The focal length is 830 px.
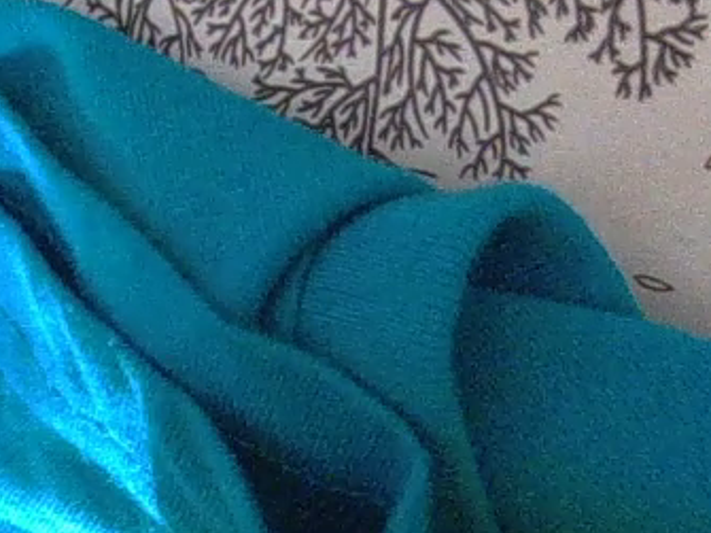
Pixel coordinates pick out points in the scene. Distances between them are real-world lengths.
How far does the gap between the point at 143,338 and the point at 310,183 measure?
2.4 cm

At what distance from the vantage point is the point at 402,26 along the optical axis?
81 mm

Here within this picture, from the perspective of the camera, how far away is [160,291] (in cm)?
8.4

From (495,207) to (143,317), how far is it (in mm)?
37

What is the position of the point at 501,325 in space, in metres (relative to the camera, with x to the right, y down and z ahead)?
(0.014, 0.006, 0.080)

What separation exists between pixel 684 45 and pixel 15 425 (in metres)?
0.086

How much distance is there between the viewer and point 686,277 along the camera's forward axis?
8.1 cm

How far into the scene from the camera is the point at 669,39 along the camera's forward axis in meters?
0.075

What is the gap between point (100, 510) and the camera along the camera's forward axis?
0.318 feet

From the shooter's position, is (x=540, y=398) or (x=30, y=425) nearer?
(x=540, y=398)

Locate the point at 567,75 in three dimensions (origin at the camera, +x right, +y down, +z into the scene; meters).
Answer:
(0.019, -0.018, 0.078)

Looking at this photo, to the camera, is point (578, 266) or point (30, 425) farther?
point (30, 425)

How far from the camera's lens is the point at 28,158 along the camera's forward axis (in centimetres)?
8.6

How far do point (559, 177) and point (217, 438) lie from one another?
42mm

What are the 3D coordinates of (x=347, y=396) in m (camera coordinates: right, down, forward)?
(-0.001, 0.012, 0.078)

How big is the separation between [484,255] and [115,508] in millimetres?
53

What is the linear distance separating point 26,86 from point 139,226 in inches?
0.78

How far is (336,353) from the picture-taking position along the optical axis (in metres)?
0.080

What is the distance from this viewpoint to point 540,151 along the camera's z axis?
0.266 ft

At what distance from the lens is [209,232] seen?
0.270 ft
